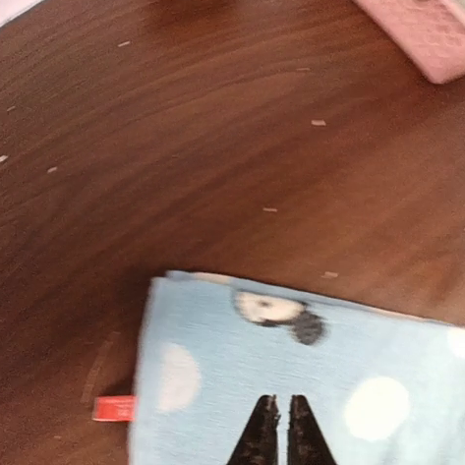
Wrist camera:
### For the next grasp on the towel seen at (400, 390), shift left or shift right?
right

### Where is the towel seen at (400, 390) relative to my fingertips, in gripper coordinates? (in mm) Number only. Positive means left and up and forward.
(-82, -92, 79)

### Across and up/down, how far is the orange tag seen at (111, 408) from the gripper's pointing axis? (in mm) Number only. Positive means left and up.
(107, -82)

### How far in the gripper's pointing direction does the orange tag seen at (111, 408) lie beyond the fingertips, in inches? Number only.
1.9

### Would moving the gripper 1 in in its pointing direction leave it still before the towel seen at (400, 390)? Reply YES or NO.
YES

